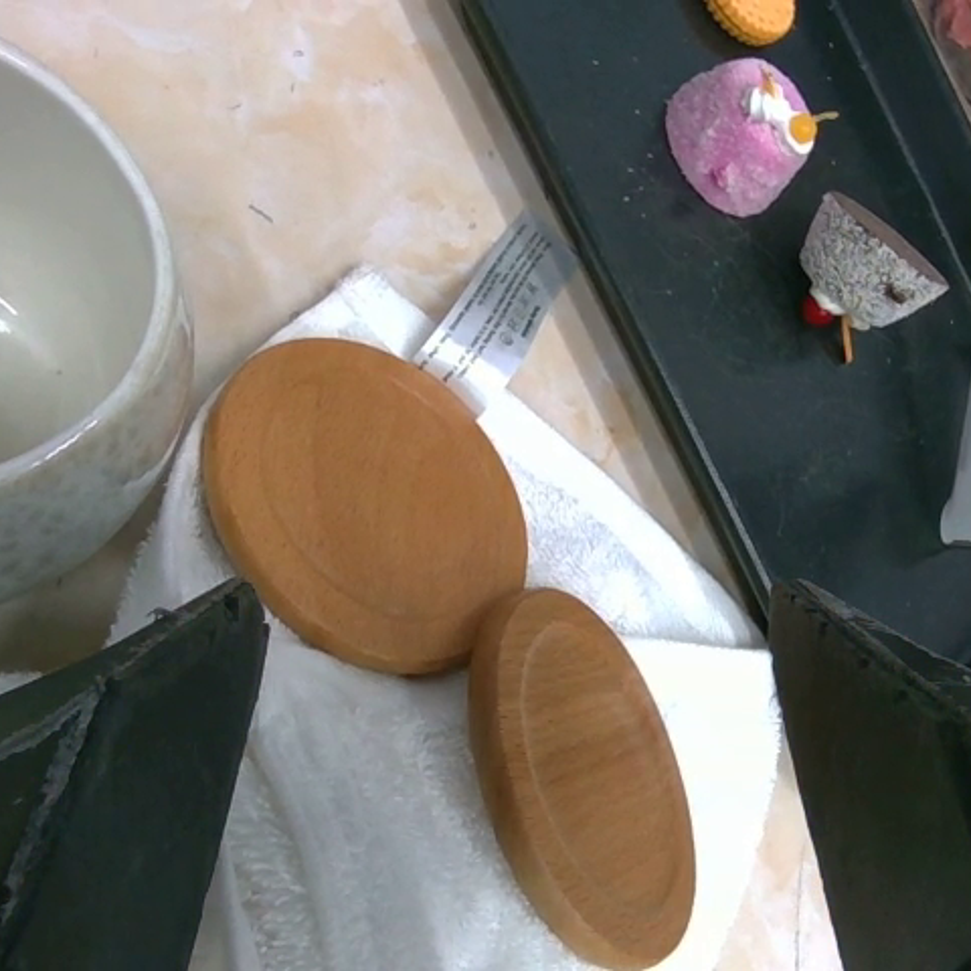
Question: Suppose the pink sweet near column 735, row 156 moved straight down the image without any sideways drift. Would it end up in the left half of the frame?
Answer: no

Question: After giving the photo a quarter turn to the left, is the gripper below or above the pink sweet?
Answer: below

